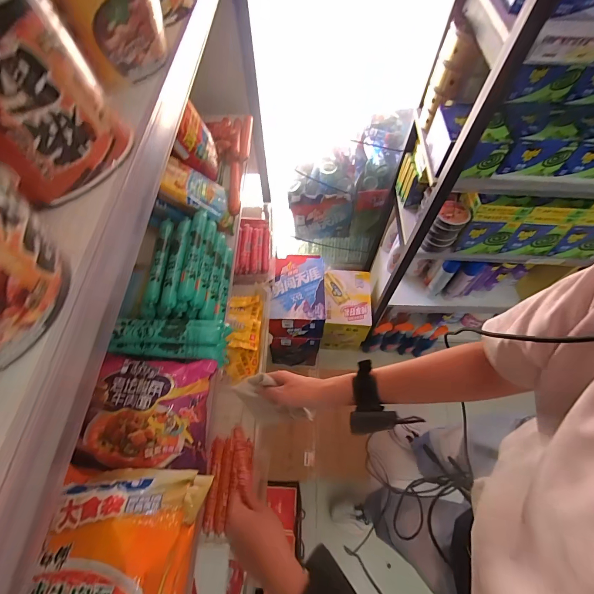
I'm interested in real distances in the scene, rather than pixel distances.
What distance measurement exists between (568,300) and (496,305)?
41.29 inches

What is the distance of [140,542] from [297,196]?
1249mm

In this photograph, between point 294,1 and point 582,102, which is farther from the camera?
point 294,1

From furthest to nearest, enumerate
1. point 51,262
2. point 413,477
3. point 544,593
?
point 413,477 > point 544,593 > point 51,262

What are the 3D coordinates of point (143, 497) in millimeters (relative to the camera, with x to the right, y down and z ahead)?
(-149, 195, 310)

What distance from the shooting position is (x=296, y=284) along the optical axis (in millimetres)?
1201

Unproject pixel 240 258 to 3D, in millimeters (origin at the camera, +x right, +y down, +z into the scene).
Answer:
(-145, -99, 821)

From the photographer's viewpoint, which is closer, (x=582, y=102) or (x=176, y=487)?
(x=176, y=487)

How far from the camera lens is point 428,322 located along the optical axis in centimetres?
146.1

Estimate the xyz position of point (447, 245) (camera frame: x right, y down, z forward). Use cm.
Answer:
(43.6, -14.9, 93.0)

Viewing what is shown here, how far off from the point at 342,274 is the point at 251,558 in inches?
42.94

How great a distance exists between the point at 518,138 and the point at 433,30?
0.690 meters

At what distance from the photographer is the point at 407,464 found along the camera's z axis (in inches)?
49.58

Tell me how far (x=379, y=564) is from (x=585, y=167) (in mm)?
1421

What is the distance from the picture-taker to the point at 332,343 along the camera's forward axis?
1519mm

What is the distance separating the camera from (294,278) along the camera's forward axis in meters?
1.205

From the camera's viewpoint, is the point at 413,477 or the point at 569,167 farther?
the point at 413,477

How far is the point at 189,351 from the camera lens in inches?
16.83

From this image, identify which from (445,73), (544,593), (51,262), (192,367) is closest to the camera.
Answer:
(51,262)

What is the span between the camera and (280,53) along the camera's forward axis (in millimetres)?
1270

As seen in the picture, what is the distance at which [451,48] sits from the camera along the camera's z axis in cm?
65.9

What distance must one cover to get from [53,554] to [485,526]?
47.4cm

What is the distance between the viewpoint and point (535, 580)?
282mm
